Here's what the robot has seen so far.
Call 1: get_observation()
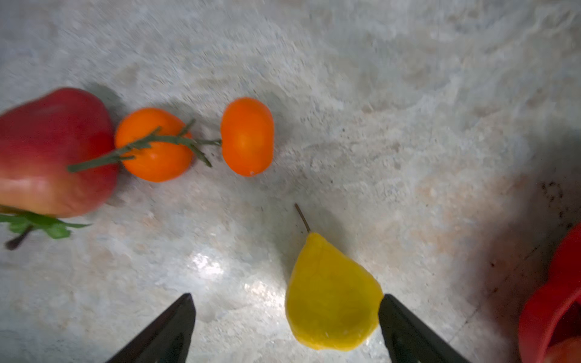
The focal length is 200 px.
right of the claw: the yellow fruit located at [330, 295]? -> yes
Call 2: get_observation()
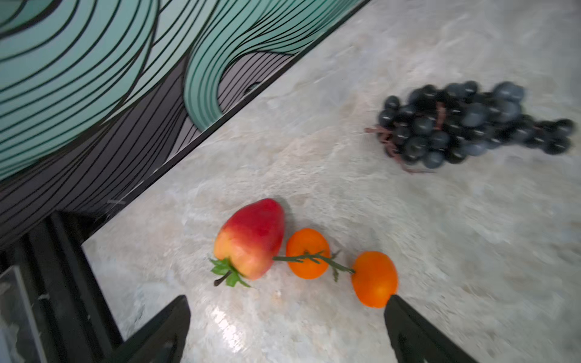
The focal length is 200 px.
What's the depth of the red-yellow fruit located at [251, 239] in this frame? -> approximately 17.3 cm
